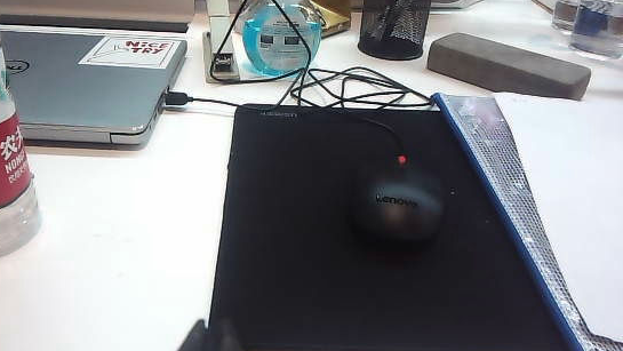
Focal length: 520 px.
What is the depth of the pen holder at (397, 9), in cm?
63.4
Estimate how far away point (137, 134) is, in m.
0.430
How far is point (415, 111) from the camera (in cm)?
50.9
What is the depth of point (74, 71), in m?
0.523
